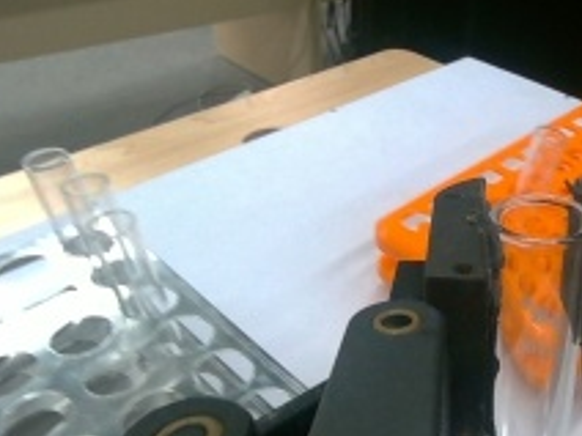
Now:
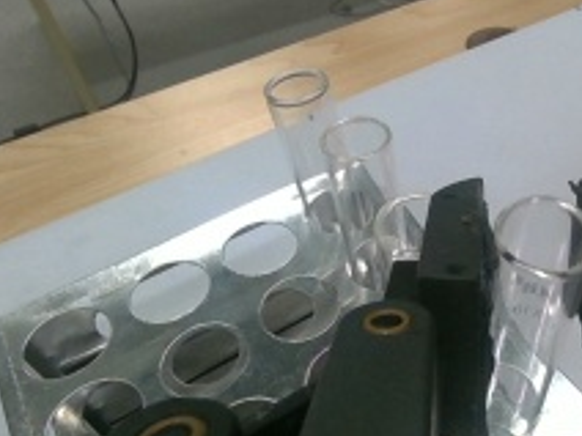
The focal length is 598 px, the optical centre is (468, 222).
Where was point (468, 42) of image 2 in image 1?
[241, 140]
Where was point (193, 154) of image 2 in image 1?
out of view
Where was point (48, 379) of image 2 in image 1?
out of view
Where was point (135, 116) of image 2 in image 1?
out of view
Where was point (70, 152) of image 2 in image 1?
out of view
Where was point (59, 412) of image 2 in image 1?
out of view
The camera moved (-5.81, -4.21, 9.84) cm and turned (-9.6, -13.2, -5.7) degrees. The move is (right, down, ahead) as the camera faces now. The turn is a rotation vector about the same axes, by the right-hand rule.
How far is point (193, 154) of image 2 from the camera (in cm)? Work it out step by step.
In image 1: out of view, so can't triangulate
Depth: about 32.0 cm
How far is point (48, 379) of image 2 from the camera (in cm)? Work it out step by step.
In image 1: out of view, so can't triangulate
Depth: about 12.8 cm
